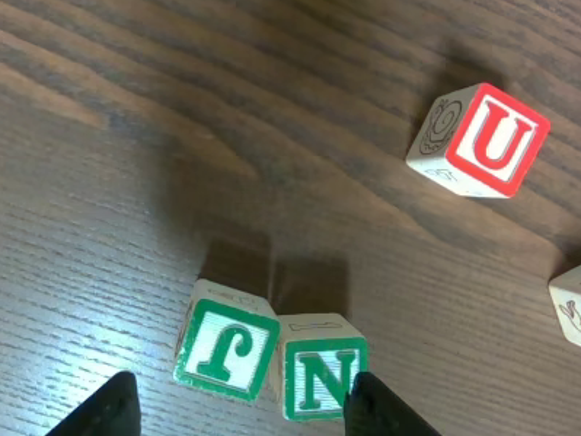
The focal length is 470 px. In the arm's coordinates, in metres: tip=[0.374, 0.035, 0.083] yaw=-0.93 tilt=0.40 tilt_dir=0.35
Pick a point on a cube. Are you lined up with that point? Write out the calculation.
Cube: at (227, 340)
Where the gripper would land: (212, 321)
Gap right in the picture: about 0.005 m
Gap up in the picture: about -0.006 m
Picture right, in the arm's axes = (cos(yaw), sin(yaw)) = (cos(-0.93), sin(-0.93)) = (0.598, -0.802)
Picture up, in the arm's axes = (-sin(yaw), cos(yaw)) = (0.802, 0.598)
Move = gap right * picture right + gap up * picture up = 0.005 * (0.598, -0.802) + (-0.006) * (0.802, 0.598) = (-0.002, -0.008) m
New position = tip + move = (0.374, 0.035) + (-0.002, -0.008) = (0.372, 0.027) m
Length of the move = sqrt((-0.002)^2 + (-0.008)^2) = 0.008 m
Lined up (within 0.02 m)? 0.008 < 0.02, so yes
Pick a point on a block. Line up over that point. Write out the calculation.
Block: at (473, 152)
Where the gripper would land: (212, 321)
Gap right in the picture: about 0.088 m
Gap up in the picture: about 0.058 m
Picture right, in the arm's axes = (cos(yaw), sin(yaw)) = (cos(-0.93), sin(-0.93)) = (0.598, -0.802)
Picture up, in the arm's axes = (-sin(yaw), cos(yaw)) = (0.802, 0.598)
Move = gap right * picture right + gap up * picture up = 0.088 * (0.598, -0.802) + 0.058 * (0.802, 0.598) = (0.099, -0.036) m
New position = tip + move = (0.374, 0.035) + (0.099, -0.036) = (0.473, -0.001) m
Length of the move = sqrt(0.099^2 + (-0.036)^2) = 0.105 m
Lined up already (within 0.02 m)? 0.105 >= 0.02, so no
